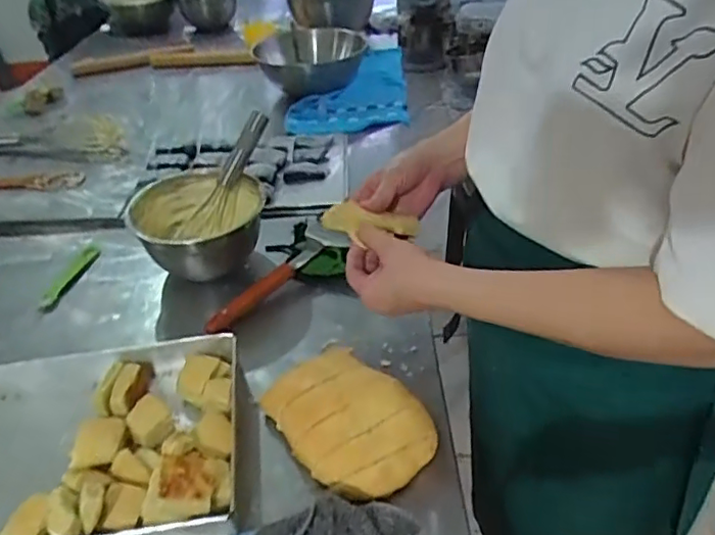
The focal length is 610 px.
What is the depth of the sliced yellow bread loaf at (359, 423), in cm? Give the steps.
Opposite edges: (293, 367), (408, 483)
Real size ~ 15.8 cm
Size in the image = sqrt((408 - 293)**2 + (483 - 367)**2) = 163 px
Distance = focal length * real size / size in the image = 610 * 15.8 / 163 = 59.1 cm
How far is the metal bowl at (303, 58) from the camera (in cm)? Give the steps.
Opposite edges: (258, 65), (366, 43)
Real size ~ 23.5 cm
Size in the image = sqrt((366 - 258)**2 + (65 - 43)**2) = 110 px
Distance = focal length * real size / size in the image = 610 * 23.5 / 110 = 130.3 cm
